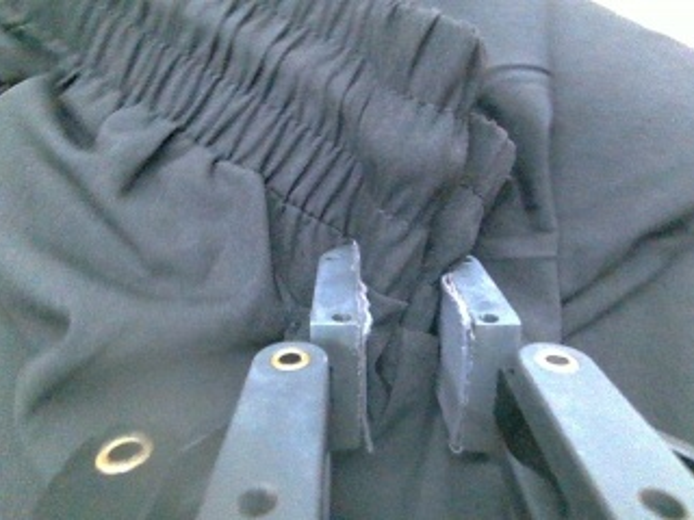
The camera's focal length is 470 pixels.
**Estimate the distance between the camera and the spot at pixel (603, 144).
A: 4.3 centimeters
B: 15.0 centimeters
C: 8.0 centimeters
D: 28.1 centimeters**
B

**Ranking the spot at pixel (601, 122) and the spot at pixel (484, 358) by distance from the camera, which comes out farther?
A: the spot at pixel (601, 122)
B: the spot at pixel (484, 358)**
A

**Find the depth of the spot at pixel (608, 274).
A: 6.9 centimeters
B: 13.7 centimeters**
B

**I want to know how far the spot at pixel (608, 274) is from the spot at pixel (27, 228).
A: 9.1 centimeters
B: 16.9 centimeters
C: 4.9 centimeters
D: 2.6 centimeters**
B

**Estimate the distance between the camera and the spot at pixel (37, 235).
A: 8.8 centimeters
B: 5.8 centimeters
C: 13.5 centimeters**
C

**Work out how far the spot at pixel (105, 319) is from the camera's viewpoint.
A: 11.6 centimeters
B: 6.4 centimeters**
A

